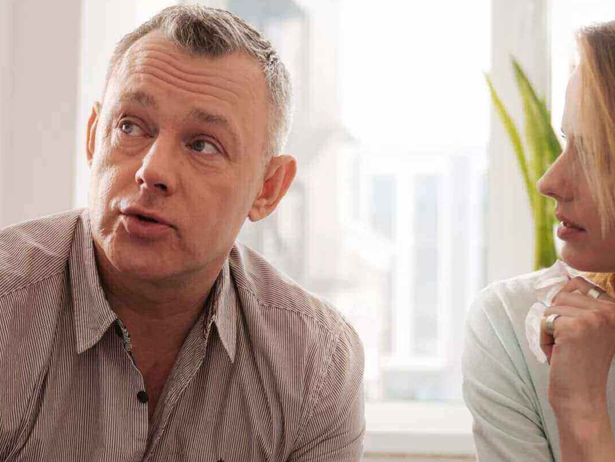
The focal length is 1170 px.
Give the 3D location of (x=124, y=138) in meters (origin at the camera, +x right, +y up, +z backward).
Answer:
(-0.25, 0.13, -1.61)

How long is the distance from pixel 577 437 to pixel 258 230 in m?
1.65

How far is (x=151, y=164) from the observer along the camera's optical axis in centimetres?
155

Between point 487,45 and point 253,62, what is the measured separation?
53.3 inches

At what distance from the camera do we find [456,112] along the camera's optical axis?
9.72 ft

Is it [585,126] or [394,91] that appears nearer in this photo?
[585,126]

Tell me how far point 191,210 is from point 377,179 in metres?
1.51

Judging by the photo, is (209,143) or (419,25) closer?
(209,143)

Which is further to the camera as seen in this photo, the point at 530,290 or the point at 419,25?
the point at 419,25

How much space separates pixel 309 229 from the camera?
2997 millimetres

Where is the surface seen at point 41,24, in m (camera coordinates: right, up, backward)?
(-0.60, 0.46, -2.61)

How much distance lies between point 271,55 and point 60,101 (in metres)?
0.99

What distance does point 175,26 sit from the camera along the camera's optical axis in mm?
1650

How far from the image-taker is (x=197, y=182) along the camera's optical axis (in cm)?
158

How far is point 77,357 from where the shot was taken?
5.03 feet

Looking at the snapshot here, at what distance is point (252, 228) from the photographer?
9.86 ft

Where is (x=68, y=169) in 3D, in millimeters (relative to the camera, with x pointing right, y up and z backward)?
(-526, 135, -2551)

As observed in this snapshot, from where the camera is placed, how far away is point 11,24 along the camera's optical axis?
2.62 m

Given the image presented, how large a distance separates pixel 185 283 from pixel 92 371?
6.8 inches

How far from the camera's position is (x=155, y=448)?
156 centimetres

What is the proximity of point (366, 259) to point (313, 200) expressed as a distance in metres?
0.21
